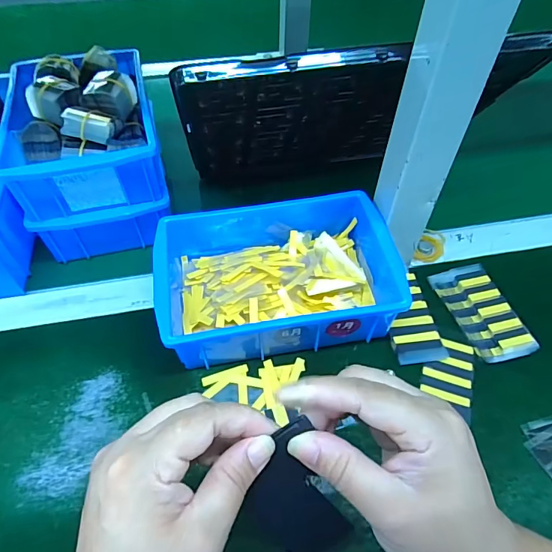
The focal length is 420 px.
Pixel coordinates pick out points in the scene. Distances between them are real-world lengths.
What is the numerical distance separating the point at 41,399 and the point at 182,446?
0.23 m

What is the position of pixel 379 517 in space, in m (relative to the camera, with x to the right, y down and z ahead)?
(0.045, 0.105, 0.182)

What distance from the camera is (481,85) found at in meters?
0.28

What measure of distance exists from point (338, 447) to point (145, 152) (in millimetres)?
288

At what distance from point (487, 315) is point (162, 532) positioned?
33.0 cm

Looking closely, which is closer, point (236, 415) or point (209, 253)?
point (236, 415)

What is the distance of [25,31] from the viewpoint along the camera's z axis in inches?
32.63

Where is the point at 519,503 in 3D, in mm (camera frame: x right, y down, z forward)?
(173, 162, 297)

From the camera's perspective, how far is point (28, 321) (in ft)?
1.26

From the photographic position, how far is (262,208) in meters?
0.40

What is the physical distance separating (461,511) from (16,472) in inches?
12.00

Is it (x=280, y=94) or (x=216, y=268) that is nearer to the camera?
(x=280, y=94)

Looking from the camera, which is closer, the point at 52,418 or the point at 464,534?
the point at 464,534

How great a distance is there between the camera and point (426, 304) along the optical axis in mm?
394

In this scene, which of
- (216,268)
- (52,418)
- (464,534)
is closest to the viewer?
(464,534)

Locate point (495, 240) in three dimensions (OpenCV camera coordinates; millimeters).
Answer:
(239, -39, 456)

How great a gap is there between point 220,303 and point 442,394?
20.2 centimetres

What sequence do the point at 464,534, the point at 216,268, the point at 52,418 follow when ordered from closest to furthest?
the point at 464,534 < the point at 52,418 < the point at 216,268

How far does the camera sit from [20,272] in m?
0.41

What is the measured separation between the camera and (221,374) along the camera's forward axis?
357 millimetres

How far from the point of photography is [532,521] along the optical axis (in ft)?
0.94

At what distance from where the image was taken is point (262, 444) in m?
0.20

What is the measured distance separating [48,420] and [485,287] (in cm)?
40.1
